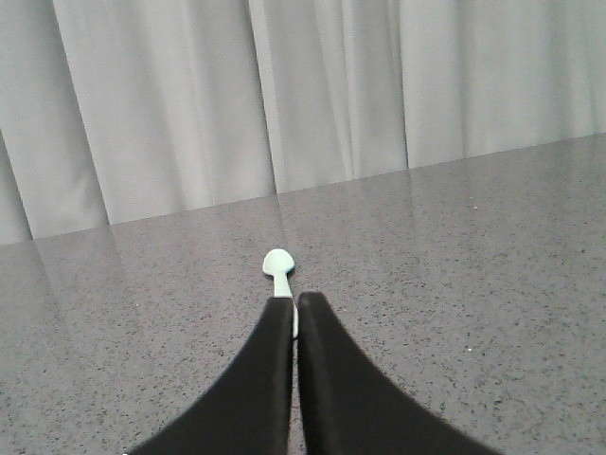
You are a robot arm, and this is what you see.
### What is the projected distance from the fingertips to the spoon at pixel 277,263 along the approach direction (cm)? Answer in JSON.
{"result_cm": 32.0}

